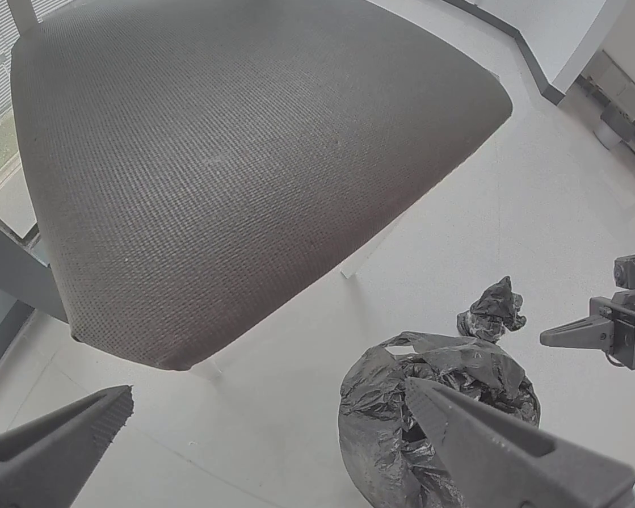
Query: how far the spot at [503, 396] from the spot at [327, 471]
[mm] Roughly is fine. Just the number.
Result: 306
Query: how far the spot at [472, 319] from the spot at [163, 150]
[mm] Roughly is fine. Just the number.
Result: 607
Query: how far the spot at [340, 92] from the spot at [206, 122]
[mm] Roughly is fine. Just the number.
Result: 84
